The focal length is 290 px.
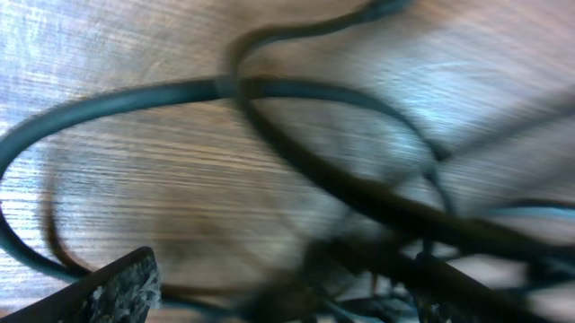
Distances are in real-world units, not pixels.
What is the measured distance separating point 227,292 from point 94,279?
0.061m

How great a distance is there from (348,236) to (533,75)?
107 millimetres

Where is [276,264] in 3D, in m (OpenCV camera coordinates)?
(-0.005, 0.043, 0.122)

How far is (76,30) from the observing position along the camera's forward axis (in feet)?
0.242

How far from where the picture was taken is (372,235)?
0.434 feet

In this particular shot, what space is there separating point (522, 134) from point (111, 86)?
0.561 ft

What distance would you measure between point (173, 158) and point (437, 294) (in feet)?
0.288

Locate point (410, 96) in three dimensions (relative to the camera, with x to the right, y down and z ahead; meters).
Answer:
(0.047, -0.025, 0.111)

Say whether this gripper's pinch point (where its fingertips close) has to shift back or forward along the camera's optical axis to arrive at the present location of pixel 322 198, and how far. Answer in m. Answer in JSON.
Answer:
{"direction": "forward", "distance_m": 0.021}

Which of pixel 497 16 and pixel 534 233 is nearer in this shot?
pixel 497 16

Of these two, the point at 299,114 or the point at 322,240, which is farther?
the point at 322,240

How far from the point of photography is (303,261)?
0.126 metres

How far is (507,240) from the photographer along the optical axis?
0.166 meters

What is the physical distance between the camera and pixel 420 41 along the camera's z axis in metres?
0.104

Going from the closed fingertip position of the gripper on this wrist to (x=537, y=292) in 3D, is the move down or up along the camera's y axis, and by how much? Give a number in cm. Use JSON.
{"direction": "down", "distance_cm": 5.5}

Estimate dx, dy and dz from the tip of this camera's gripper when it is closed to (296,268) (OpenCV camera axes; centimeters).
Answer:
(0.4, 1.2, 3.1)

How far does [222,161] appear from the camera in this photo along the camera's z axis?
0.098 m

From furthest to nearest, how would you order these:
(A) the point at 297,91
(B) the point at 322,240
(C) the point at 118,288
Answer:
(B) the point at 322,240 > (A) the point at 297,91 > (C) the point at 118,288

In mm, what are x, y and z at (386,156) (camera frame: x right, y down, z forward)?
(40, -2, 118)

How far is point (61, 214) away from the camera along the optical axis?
0.292ft

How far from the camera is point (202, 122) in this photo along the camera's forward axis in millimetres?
92

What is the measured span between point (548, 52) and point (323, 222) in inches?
4.77

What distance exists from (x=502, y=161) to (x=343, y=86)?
97 mm

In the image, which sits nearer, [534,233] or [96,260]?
[96,260]

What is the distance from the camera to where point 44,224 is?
89mm

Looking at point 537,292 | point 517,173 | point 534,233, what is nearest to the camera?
point 517,173

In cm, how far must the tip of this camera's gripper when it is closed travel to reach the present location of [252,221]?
2.3
